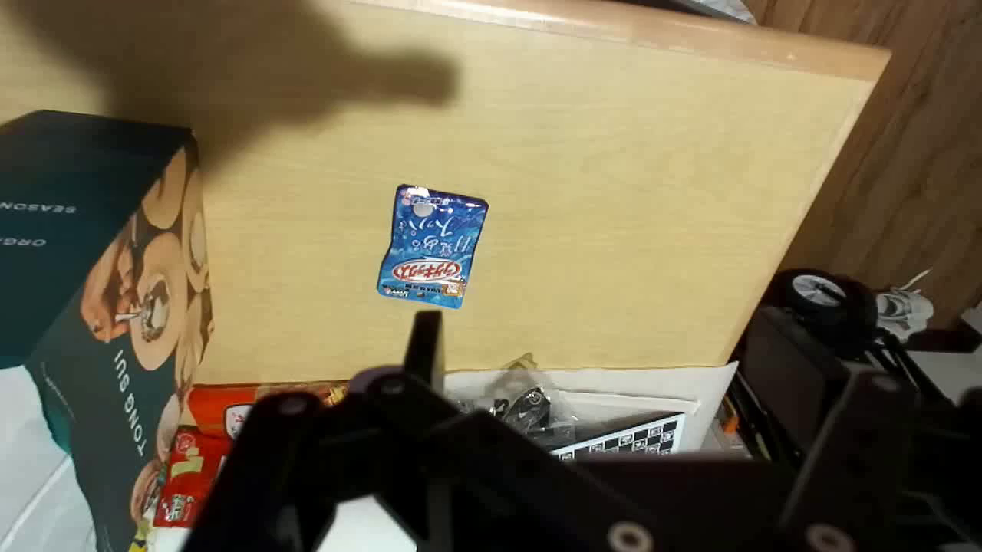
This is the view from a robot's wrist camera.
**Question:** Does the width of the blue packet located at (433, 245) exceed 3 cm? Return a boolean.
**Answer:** True

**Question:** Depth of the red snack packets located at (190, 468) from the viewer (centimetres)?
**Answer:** 60.0 cm.

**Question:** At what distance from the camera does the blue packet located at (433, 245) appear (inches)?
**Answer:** 20.7 in.

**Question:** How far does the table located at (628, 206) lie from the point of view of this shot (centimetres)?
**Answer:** 54.3 cm.

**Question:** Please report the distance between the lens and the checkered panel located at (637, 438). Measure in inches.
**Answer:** 28.6 in.

